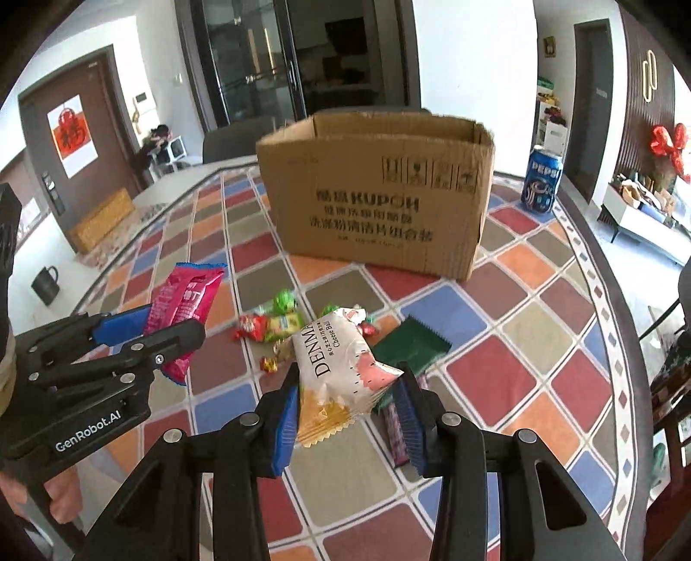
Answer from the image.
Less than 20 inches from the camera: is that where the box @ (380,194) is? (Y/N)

Y

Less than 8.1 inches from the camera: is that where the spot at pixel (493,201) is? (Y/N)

N

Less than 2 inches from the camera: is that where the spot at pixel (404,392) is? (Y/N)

N

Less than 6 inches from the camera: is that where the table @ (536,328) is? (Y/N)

N

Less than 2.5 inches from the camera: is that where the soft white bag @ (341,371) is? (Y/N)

N

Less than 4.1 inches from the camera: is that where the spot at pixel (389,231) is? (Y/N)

N

